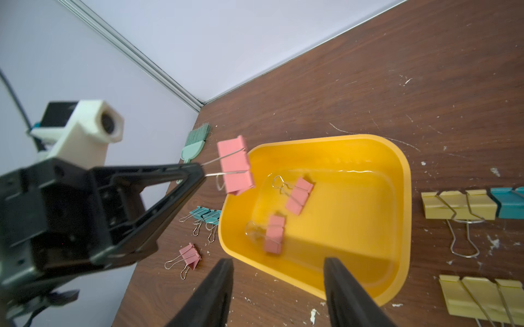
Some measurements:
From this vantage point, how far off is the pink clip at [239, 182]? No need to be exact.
Roughly 0.18 m from the viewpoint.
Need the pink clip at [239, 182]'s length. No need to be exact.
My estimate is 0.05 m.
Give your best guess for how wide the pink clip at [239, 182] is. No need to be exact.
About 0.03 m.
